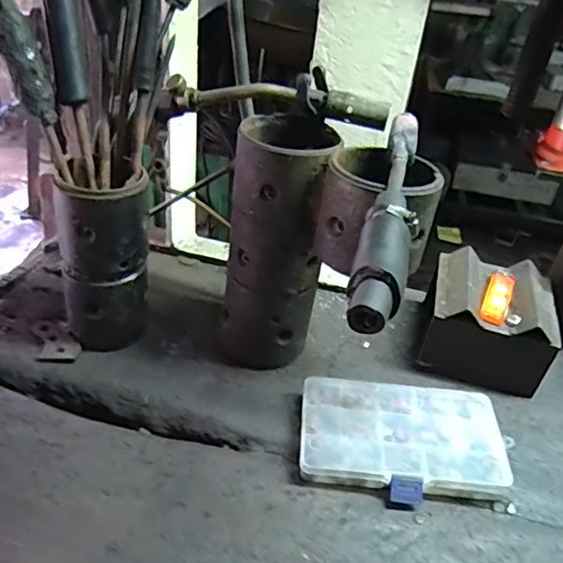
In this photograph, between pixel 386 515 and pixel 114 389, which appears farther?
pixel 114 389

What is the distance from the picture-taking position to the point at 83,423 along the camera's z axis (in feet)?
1.643

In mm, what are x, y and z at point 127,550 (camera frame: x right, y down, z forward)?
(-113, 197, 410)

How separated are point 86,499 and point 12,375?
6.52 inches

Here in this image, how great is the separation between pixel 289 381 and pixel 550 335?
0.840 ft

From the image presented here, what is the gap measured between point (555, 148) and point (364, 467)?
59.3 centimetres

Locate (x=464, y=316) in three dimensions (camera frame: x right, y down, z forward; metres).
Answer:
(0.179, 0.034, 0.547)

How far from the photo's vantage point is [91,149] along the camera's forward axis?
0.497m

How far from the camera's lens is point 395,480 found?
45.4 cm

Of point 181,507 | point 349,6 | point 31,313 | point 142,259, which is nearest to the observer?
point 181,507

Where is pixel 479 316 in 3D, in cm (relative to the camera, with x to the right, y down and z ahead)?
(19.3, 3.4, 54.7)

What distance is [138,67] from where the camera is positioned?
47.2cm

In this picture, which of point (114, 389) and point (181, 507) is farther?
point (114, 389)

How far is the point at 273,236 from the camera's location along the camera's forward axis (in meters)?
0.481

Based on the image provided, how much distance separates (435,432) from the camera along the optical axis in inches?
19.86

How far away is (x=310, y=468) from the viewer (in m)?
0.460

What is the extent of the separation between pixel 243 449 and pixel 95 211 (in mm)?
245

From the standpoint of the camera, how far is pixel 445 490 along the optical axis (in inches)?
18.10

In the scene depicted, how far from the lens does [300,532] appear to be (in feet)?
1.414

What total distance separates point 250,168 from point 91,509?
29.5 centimetres

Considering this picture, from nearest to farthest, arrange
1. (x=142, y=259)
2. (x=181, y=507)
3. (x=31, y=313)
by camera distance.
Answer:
(x=181, y=507)
(x=142, y=259)
(x=31, y=313)

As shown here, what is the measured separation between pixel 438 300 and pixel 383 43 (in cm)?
32.9

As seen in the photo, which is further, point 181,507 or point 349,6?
point 349,6
